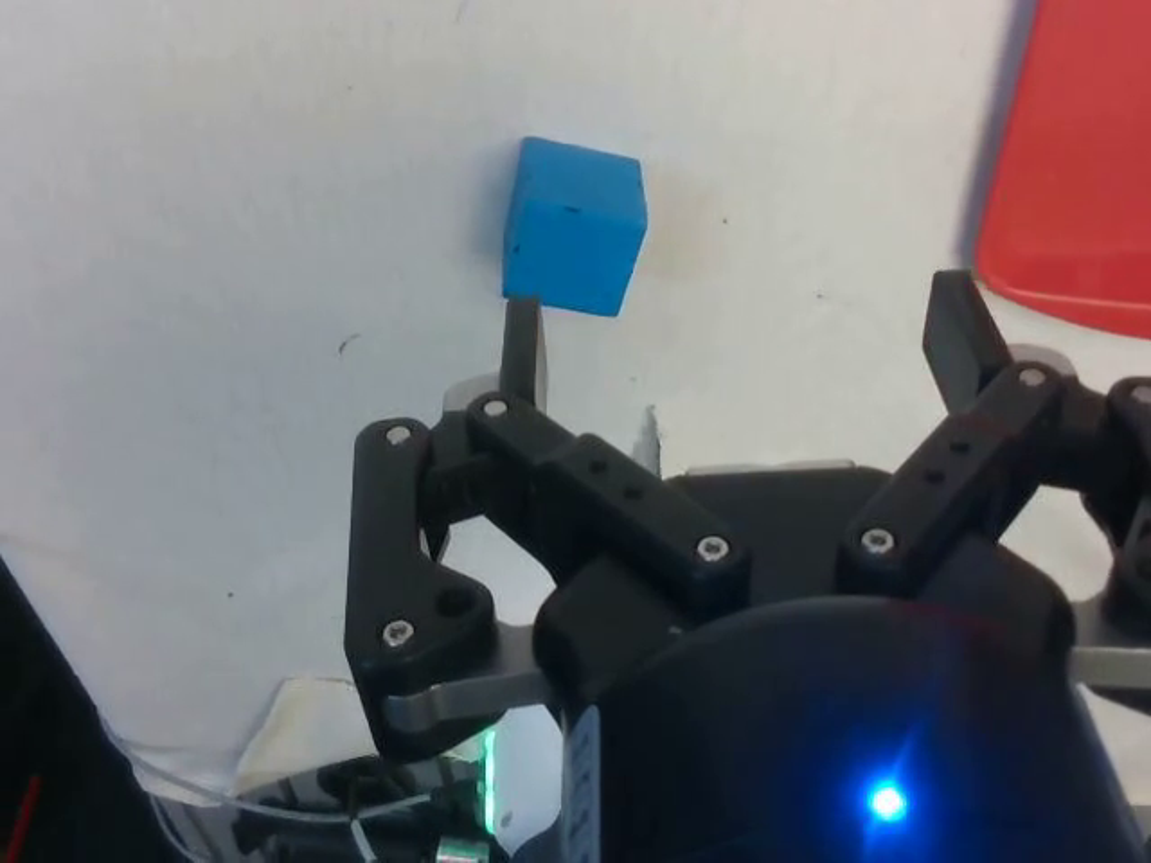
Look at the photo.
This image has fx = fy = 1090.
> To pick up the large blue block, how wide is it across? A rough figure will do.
roughly 0.05 m
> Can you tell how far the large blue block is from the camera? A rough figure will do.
roughly 0.42 m
